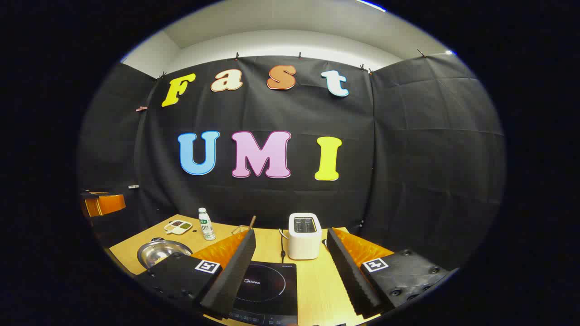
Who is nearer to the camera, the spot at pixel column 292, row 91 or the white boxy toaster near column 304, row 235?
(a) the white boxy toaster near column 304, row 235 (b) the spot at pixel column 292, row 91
a

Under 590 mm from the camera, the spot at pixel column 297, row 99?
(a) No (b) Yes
a

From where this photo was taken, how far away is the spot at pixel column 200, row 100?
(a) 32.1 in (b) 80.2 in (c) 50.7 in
a

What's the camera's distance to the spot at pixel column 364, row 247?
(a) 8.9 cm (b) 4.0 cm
a

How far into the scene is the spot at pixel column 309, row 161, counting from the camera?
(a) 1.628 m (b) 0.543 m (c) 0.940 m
c

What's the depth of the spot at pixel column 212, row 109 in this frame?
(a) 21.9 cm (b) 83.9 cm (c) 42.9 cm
b

